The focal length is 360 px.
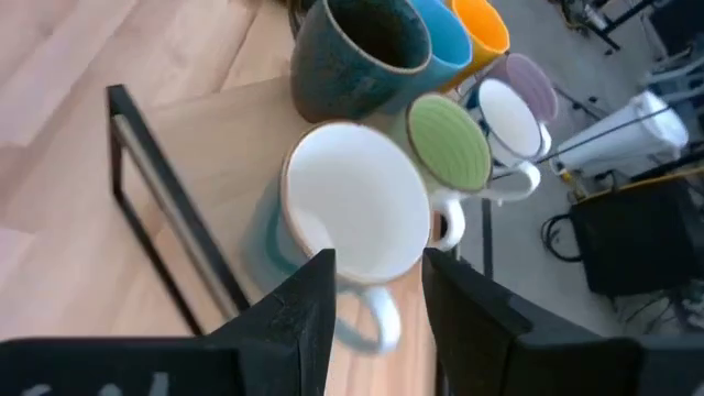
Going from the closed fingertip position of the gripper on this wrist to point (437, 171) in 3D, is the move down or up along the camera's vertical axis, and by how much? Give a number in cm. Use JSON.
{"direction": "up", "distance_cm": 4.0}

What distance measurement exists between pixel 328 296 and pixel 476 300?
0.033m

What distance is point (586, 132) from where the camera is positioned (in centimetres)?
253.5

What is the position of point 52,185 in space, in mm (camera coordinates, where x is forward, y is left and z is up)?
(349, 293, 15)

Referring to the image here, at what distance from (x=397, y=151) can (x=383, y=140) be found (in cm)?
1.1

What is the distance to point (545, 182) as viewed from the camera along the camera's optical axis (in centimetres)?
251.6

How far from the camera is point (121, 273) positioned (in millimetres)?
352

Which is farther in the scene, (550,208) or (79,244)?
(550,208)

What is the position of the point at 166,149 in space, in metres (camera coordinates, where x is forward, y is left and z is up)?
(0.264, 0.135, 0.038)

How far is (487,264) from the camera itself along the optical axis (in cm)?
191.2

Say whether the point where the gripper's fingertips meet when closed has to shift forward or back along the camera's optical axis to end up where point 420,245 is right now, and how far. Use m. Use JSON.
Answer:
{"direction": "forward", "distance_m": 0.094}

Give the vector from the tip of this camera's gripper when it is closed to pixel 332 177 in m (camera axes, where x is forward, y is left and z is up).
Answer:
(0.081, 0.019, 0.031)

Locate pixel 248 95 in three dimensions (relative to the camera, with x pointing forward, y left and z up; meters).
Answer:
(0.321, 0.091, 0.095)

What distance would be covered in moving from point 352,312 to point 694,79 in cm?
370.7

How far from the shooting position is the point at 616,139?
233.3cm

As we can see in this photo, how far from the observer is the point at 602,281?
226.2cm

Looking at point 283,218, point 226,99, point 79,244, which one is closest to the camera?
point 283,218

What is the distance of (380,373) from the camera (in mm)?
450

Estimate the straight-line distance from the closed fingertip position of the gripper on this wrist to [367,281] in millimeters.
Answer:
73

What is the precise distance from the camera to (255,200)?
285 mm

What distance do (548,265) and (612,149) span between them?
0.943m

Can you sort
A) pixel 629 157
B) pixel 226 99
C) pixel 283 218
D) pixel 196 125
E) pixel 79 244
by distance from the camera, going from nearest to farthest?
pixel 283 218
pixel 196 125
pixel 226 99
pixel 79 244
pixel 629 157

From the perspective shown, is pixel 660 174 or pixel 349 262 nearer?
pixel 349 262

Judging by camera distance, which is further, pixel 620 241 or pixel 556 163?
pixel 556 163

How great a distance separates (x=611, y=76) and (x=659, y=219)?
250.6 centimetres

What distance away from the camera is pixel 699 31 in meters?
3.074

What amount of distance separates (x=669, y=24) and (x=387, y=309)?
4546mm
